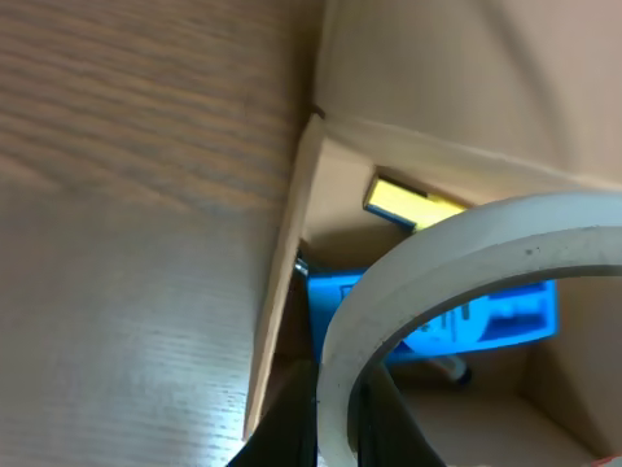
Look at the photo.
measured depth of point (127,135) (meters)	0.244
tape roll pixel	(526,247)
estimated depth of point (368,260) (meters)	0.264
